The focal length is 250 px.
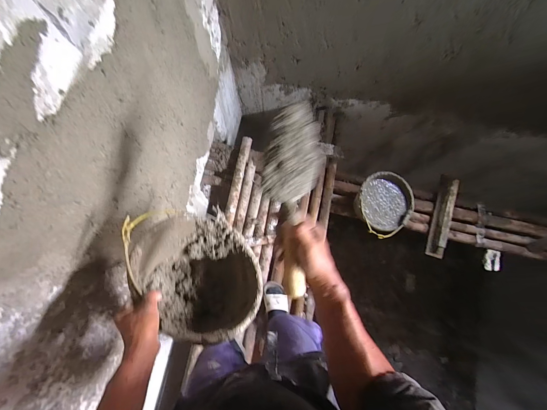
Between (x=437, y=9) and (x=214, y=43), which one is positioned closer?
(x=437, y=9)

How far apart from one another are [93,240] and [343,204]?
1131 mm

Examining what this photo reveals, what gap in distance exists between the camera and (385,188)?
1.222 m

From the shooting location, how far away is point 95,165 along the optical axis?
515 millimetres

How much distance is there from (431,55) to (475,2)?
23.1 centimetres

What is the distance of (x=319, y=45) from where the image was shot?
3.456ft

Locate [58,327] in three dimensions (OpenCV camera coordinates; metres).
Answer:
(-0.458, 0.262, 0.534)

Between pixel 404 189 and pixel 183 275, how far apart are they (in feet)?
3.416

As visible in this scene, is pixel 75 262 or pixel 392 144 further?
pixel 392 144

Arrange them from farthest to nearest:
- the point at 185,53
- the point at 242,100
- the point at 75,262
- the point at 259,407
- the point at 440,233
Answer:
the point at 242,100 > the point at 440,233 > the point at 185,53 > the point at 75,262 > the point at 259,407

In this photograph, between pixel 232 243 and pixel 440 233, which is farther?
pixel 440 233

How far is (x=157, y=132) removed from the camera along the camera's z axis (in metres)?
0.718

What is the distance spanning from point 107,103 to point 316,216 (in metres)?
1.002

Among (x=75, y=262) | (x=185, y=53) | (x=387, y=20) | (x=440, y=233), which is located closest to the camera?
(x=75, y=262)

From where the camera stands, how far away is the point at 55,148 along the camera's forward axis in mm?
422

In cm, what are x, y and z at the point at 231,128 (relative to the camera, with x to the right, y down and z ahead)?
(-25.8, -46.3, 152.5)

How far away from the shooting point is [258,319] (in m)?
1.183

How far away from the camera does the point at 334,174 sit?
1.344 meters

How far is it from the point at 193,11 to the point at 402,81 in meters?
0.919

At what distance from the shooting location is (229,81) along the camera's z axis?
4.274 ft

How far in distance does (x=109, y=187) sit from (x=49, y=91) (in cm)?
21.9

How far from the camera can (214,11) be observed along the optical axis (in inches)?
37.88

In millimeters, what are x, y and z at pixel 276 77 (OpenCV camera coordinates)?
(17, -658, 1295)
